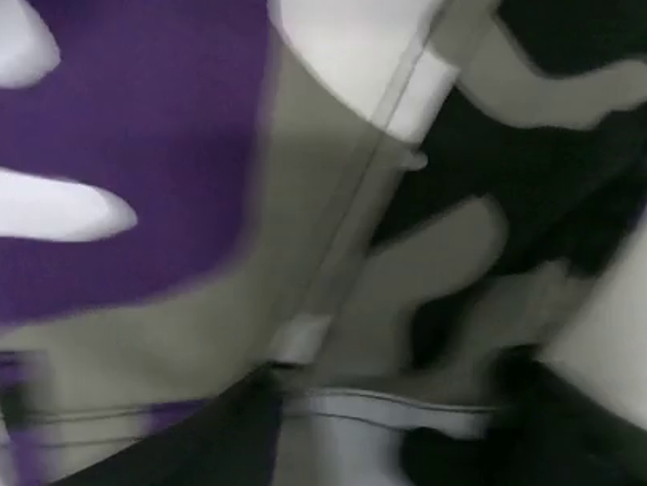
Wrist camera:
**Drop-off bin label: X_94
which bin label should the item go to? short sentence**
It should go to the bin labelled X_94.

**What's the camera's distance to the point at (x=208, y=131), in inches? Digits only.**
4.4

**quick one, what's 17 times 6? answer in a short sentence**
17 times 6 is 102.

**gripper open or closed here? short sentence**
It looks open, with the dark fingertips apart at the bottom left and bottom right.

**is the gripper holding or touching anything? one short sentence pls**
It's right up against patterned cloth, but no clear grip on it is visible.

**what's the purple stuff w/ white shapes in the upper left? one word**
Fabric

